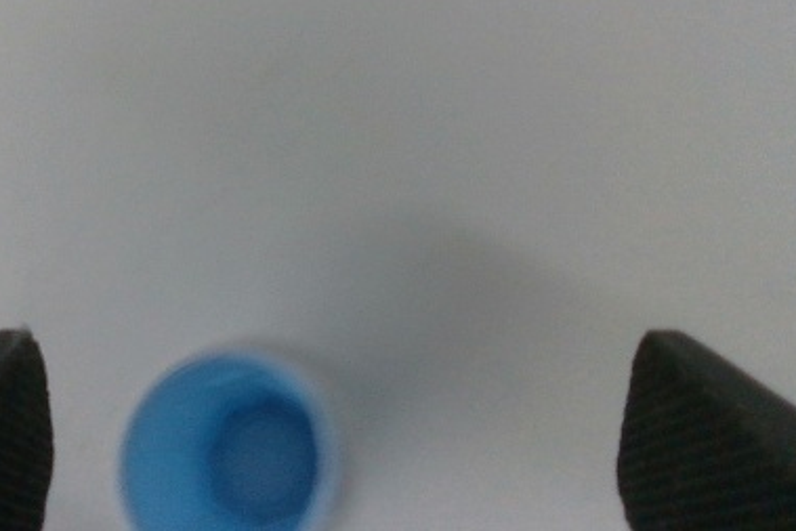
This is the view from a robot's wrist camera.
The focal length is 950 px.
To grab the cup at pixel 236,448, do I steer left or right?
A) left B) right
A
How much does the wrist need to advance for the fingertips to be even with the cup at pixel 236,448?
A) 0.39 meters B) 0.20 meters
B
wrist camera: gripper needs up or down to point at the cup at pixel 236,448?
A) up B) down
B
